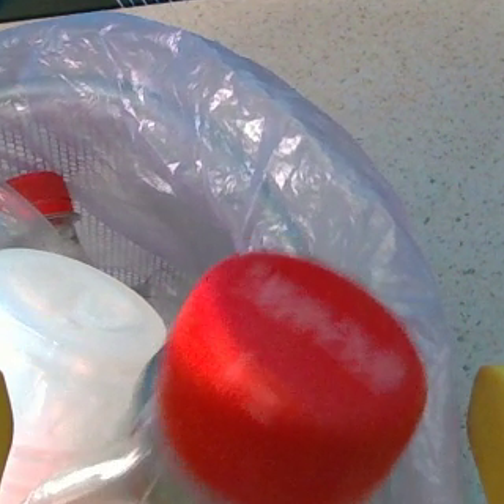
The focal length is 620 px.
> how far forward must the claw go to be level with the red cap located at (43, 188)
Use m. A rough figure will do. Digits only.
0.13
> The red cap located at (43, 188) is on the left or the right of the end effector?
left
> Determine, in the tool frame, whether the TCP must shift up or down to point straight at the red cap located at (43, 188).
down
